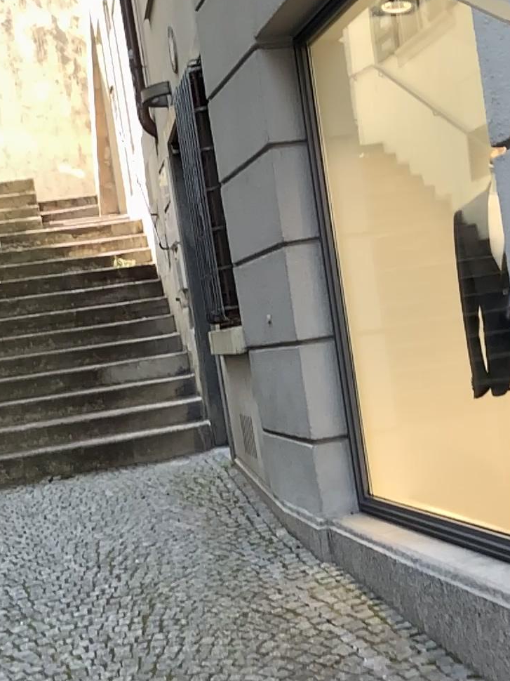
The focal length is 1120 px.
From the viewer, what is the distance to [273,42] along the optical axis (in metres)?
4.37

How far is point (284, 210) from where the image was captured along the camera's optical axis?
454cm

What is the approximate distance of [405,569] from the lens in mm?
3647

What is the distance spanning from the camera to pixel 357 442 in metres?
4.54

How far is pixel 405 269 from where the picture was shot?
4632 mm

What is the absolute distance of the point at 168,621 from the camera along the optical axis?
405 cm

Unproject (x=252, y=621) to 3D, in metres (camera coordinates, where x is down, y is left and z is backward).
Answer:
(0.97, 0.01, -3.92)

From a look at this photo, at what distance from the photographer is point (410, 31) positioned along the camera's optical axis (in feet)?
15.0

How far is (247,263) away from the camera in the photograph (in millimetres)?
4762

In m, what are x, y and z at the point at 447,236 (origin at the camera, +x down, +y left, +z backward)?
(-0.43, -0.79, -4.69)

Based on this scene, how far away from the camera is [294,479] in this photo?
16.2ft
